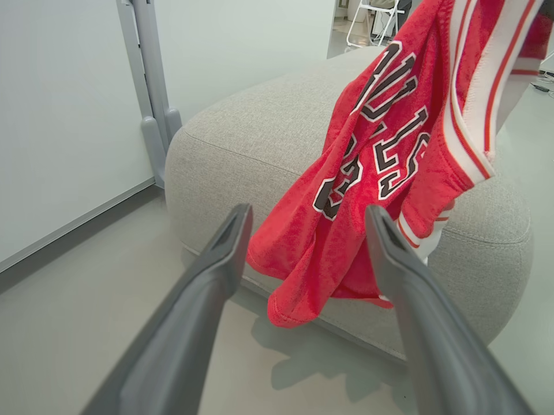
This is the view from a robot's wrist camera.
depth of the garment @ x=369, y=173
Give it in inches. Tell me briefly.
About 9.3 inches from the camera.
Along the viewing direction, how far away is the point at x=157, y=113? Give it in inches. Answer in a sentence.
The camera is 27.2 inches from the point at x=157, y=113.
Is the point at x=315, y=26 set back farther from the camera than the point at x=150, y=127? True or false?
True
